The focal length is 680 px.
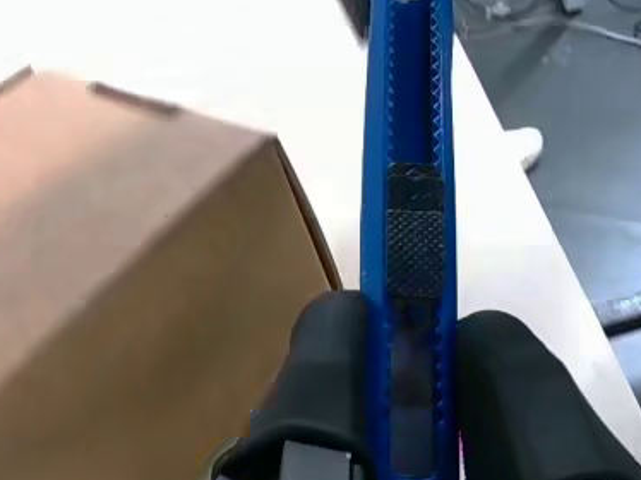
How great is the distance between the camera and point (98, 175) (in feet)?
0.483

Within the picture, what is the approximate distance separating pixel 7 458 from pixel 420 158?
85 mm

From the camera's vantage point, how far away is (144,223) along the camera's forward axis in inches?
5.13

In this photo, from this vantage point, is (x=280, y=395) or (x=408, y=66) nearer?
(x=280, y=395)

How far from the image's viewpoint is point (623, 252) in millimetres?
1131

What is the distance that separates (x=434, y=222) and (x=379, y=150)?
1.7 centimetres

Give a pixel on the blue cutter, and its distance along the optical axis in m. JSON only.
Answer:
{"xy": [405, 198], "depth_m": 0.108}

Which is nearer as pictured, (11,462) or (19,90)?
(11,462)

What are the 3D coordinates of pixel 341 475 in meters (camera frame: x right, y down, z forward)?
(0.002, 0.022, 0.060)

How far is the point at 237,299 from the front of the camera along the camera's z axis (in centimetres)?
13.7

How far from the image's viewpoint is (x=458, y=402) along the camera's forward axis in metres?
0.088

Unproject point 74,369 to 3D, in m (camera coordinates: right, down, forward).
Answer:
(-0.042, 0.022, 0.115)

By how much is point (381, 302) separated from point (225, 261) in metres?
0.044

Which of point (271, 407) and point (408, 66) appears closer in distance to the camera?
point (271, 407)

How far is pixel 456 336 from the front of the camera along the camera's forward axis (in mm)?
91

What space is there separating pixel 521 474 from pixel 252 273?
8.5cm

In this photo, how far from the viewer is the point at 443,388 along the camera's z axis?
0.091 m

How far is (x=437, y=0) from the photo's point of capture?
0.133 m
